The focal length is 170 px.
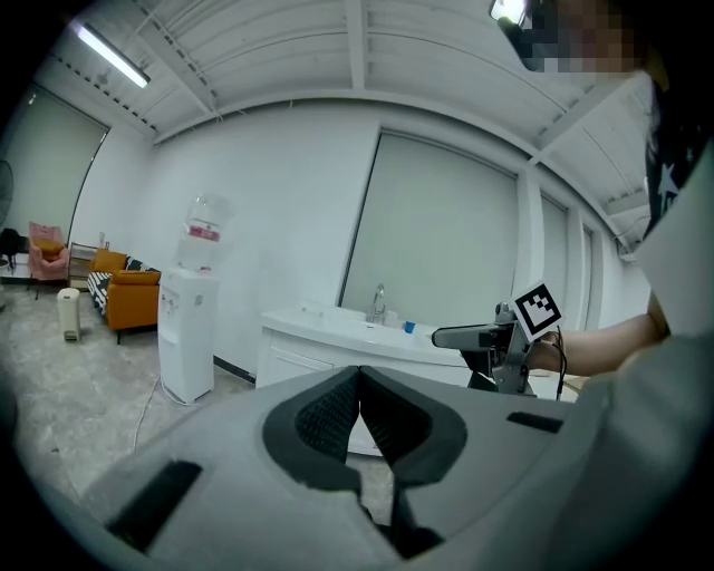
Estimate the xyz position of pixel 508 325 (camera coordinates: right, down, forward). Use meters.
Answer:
(0.200, 0.054, 0.178)

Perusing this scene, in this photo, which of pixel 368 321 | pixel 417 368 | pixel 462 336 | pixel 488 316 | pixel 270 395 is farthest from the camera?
pixel 488 316

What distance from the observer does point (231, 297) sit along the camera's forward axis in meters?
1.19

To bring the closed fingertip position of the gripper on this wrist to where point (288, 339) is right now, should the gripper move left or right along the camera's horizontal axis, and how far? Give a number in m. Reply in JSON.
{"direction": "left", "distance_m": 0.304}

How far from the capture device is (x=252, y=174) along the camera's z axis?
122.1 cm

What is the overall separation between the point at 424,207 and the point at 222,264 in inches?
70.31

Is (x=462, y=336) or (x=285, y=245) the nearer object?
(x=462, y=336)

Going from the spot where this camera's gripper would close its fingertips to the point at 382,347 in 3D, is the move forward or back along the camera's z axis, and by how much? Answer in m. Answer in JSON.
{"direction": "forward", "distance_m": 0.547}

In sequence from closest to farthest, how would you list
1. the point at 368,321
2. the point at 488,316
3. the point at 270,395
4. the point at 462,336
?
the point at 270,395
the point at 462,336
the point at 368,321
the point at 488,316

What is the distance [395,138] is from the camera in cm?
134.5

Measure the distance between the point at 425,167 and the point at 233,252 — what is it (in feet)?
6.10

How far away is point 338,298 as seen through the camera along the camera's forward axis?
3.949 feet

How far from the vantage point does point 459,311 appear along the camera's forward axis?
4.213 feet

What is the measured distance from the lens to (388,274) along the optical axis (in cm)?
129.6

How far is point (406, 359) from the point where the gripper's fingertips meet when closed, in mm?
648

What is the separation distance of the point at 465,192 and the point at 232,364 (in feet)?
8.59

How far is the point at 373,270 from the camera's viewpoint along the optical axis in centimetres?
129.7

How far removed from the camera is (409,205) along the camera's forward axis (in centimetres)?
131.4

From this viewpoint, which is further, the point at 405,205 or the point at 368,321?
the point at 405,205

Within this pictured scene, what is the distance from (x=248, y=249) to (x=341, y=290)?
0.83m

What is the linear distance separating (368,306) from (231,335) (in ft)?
3.83

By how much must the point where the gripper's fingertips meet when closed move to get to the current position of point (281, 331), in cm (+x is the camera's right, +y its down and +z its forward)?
(-32.2, 14.0, 53.7)

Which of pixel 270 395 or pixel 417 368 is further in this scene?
pixel 417 368

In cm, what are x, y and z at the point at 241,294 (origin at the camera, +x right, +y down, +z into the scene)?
(-92.4, 8.0, 118.6)

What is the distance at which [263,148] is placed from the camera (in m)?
1.23

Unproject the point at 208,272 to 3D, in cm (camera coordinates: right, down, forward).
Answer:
(-94.4, -7.7, 85.7)

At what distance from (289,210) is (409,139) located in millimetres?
1378
